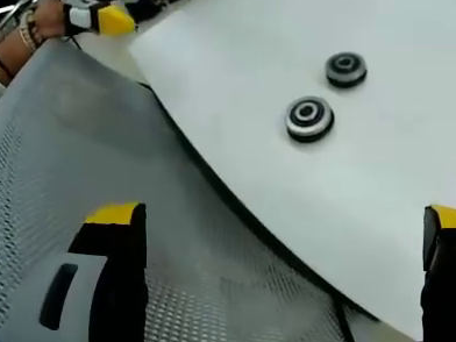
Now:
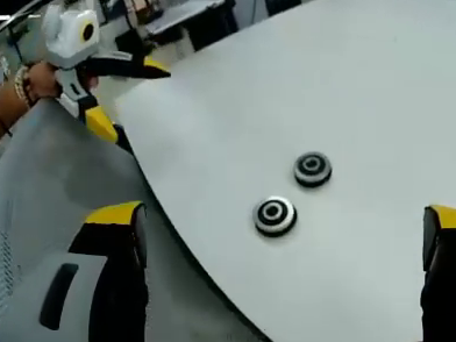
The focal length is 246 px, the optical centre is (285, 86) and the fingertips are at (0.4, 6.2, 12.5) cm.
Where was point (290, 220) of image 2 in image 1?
[326, 123]
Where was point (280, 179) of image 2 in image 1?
[311, 83]
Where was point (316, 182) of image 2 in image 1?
[351, 81]
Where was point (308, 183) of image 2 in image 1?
[342, 82]
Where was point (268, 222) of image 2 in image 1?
[301, 124]
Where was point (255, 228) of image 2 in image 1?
[286, 132]
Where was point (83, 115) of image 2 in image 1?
[95, 19]
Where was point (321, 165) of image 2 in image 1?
[355, 64]
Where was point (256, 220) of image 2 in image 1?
[288, 122]
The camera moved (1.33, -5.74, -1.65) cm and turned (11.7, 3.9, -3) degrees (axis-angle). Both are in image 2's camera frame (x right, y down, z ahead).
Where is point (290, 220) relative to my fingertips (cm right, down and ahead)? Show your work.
Match in image 1: (326, 123)
Lens distortion: too large to triangulate
Depth ≈ 21.5 cm
Right of the camera ≈ 0.5 cm
Down from the camera ≈ 13.1 cm
Offset = (right, down, depth) - fingertips = (0.5, 13.1, 21.5) - (0.4, 6.2, 12.5) = (0.1, 6.9, 9.0) cm
Between the fingers? no
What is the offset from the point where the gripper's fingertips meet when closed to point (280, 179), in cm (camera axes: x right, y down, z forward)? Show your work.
Match in image 1: (311, 83)
Lens distortion: too large to triangulate
Depth ≈ 27.8 cm
Right of the camera ≈ -0.6 cm
Down from the camera ≈ 11.1 cm
Offset = (right, down, depth) - fingertips = (-0.6, 11.1, 27.8) - (0.4, 6.2, 12.5) = (-1.0, 4.9, 15.3) cm
Between the fingers? no
